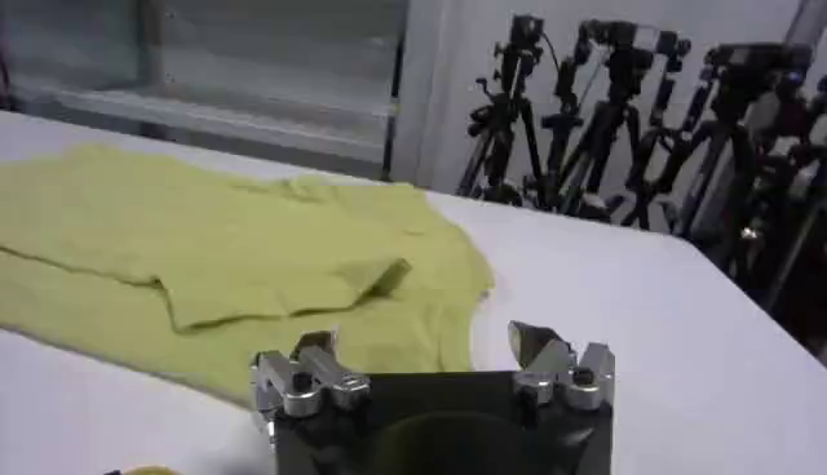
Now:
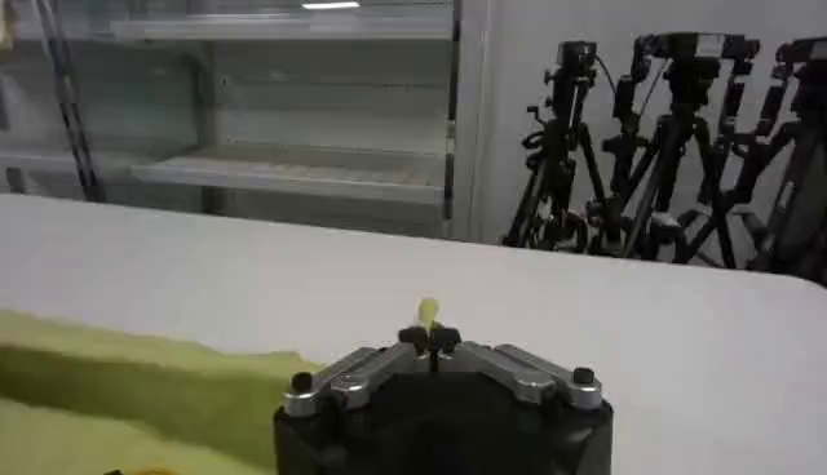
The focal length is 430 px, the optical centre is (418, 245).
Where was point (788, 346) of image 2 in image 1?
[651, 284]
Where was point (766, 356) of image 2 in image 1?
[630, 289]
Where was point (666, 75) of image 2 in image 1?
[606, 63]
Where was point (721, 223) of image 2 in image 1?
[643, 212]
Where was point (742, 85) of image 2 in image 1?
[672, 82]
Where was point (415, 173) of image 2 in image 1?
[362, 132]
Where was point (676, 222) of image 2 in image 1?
[603, 204]
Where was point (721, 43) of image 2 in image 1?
[657, 38]
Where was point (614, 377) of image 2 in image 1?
[494, 292]
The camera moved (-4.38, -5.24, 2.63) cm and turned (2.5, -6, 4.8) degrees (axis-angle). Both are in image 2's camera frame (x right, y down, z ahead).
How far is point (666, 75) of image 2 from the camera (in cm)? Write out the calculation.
Match in image 1: (606, 63)
Lens distortion: small
Corrected for the turn = (606, 63) rotated by (-2.5, 6, -4.8) degrees = (642, 59)
Parallax in x = 642 - 666 = -24 px
Pixels from centre = 642 - 418 = 224 px
Depth = (focal length * move right - pixels from centre * move ahead) / parallax = (430 * (-4.38) - 224 * 2.63) / (-24) = (-1883.4 - 589.12) / (-24) = -2472.52 / (-24) = 103.0 cm
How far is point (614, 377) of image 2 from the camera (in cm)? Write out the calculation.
Match in image 1: (494, 292)
Lens distortion: small
Corrected for the turn = (494, 292) rotated by (-2.5, 6, -4.8) degrees = (547, 304)
Parallax in y = 304 - 377 = -73 px
Pixels from centre = 304 - 245 = 59 px
Depth = (focal length * move down - pixels from centre * move ahead) / parallax = (430 * (-5.24) - 59 * 2.63) / (-73) = (-2253.2 - 155.17) / (-73) = -2408.37 / (-73) = 33.0 cm
